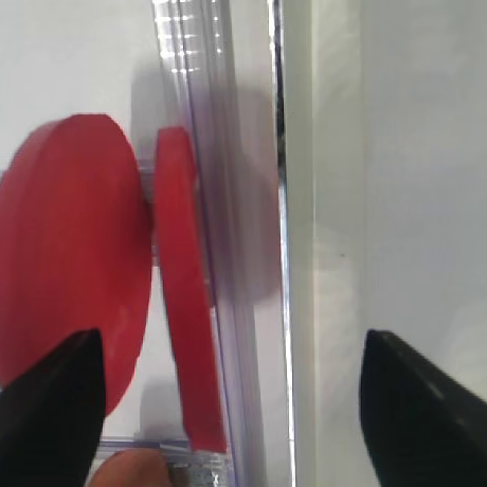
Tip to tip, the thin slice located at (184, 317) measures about 7.7 cm.
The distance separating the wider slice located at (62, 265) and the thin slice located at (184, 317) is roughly 2.9 cm.
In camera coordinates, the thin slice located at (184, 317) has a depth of 10.5 cm.
